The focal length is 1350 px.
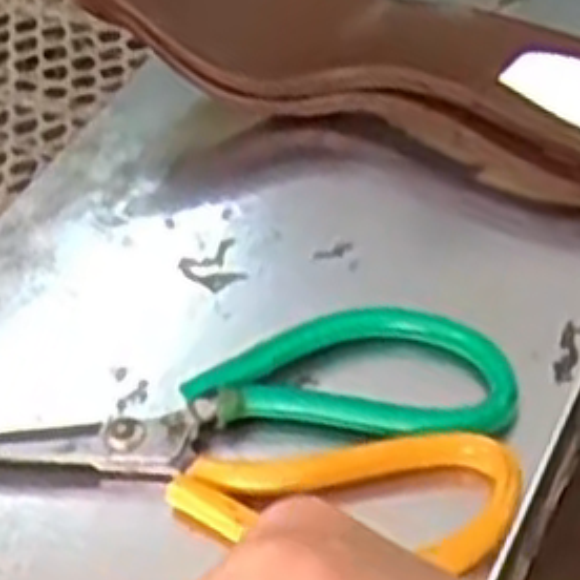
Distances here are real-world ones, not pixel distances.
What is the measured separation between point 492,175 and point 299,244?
0.263 feet

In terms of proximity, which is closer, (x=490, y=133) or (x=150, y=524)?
(x=150, y=524)

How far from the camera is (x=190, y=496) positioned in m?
0.41

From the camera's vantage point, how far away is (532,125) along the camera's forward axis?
1.590 feet

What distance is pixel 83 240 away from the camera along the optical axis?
0.51m

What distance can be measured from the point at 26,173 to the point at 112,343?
0.14 meters

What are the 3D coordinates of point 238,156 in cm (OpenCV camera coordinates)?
(-2.1, -5.5, 55.7)

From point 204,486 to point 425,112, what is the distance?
0.18 metres

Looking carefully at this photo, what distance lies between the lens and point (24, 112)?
2.021 ft

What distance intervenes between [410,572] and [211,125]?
1.161 feet

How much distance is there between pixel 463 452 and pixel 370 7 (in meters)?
0.21

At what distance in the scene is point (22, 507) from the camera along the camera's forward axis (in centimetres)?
42.0

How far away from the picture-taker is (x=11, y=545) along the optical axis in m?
0.41

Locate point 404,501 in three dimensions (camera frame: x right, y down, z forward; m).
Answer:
(0.035, 0.064, 0.413)

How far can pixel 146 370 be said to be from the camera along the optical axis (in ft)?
1.50

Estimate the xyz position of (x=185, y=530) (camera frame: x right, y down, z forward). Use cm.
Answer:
(-3.1, 7.1, 40.8)

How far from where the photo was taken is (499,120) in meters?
0.49

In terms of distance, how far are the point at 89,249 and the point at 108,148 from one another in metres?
0.06

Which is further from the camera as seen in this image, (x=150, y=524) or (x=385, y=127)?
(x=385, y=127)

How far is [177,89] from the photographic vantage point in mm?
561
